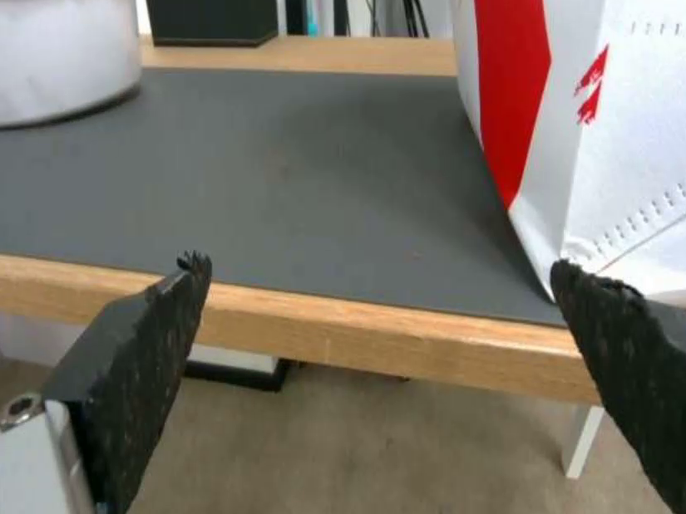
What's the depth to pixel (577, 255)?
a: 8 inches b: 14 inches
a
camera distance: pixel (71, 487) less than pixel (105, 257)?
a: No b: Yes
b
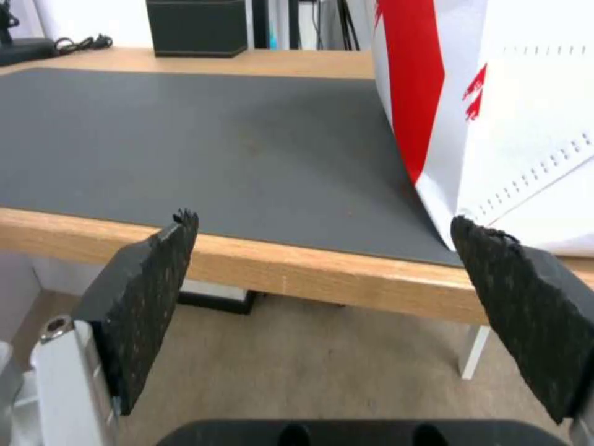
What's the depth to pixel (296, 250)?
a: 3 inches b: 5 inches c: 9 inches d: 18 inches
c
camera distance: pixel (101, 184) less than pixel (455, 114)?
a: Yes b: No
b
